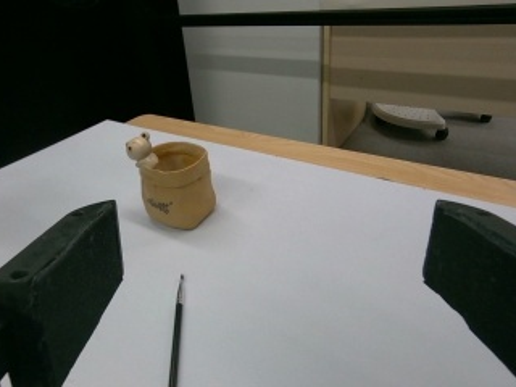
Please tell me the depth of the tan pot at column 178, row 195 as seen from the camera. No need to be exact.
About 37 cm.
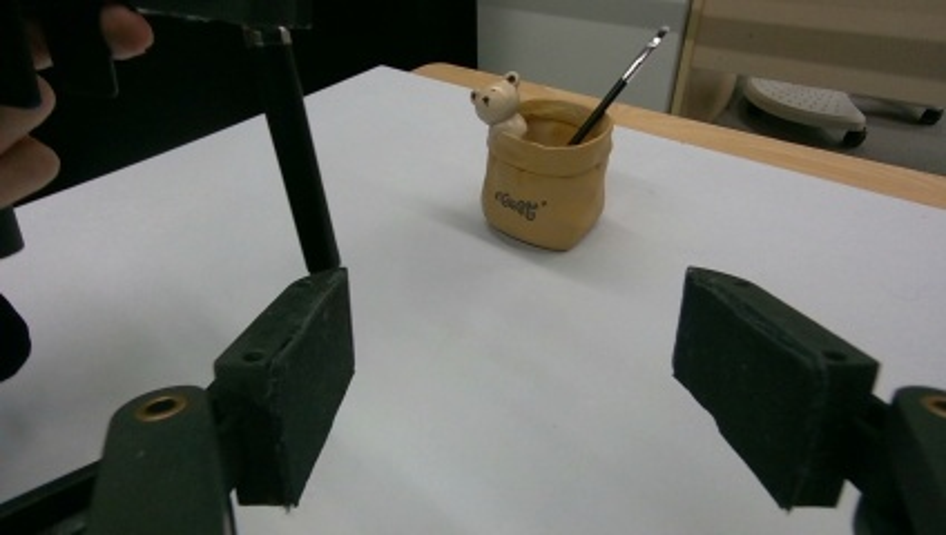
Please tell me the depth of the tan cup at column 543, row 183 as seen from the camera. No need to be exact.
About 29 cm.
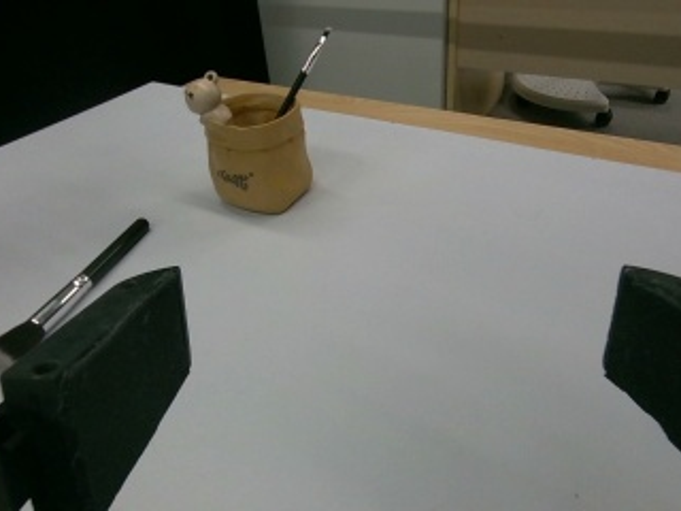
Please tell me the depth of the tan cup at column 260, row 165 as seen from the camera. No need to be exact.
About 35 cm.
